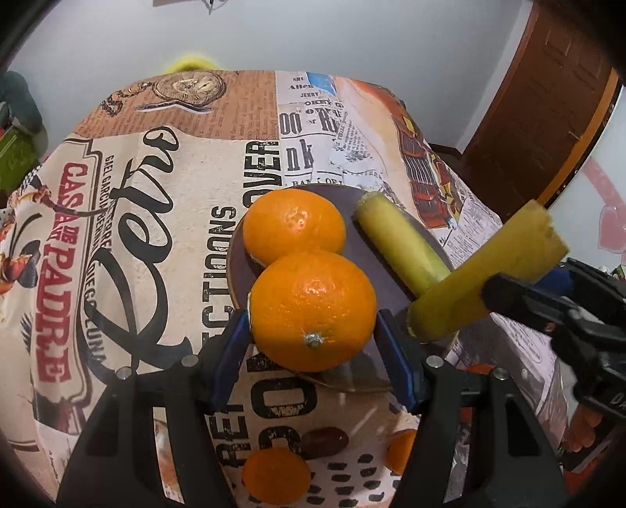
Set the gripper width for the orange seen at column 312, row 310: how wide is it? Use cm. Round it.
approximately 6 cm
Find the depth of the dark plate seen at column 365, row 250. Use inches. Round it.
approximately 8 in
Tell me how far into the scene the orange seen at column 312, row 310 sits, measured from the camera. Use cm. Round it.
approximately 9 cm
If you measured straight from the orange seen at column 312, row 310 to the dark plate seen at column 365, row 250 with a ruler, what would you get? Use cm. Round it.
approximately 12 cm
